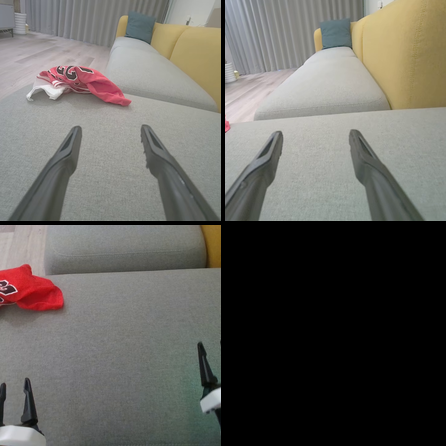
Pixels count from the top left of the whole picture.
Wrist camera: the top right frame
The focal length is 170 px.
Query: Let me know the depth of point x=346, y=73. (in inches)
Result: 35.5 inches
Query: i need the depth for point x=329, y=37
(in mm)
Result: 2614 millimeters
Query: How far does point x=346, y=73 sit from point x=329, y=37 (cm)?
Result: 195.1 centimeters
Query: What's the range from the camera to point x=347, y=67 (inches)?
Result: 42.3 inches
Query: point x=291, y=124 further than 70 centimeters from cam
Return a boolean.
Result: false
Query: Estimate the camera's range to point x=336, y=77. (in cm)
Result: 85.4 centimeters
